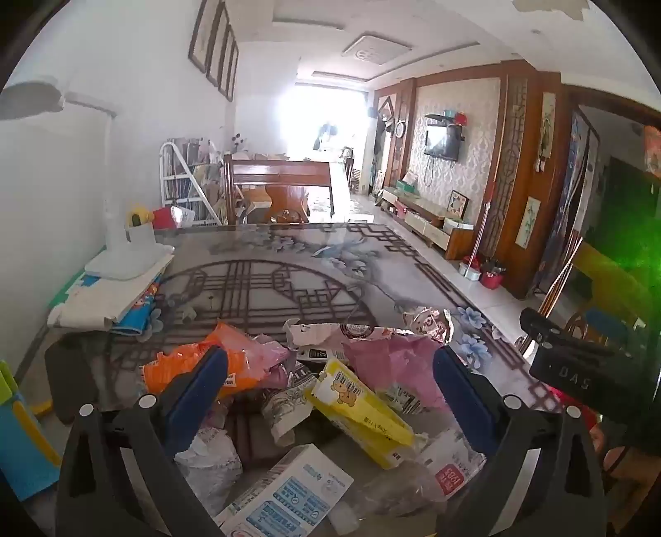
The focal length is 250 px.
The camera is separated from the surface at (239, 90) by 2.57 m.
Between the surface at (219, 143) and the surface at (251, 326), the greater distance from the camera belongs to the surface at (219, 143).
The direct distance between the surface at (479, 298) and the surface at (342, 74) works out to 4.41 m.
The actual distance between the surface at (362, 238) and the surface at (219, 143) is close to 2.37 m.
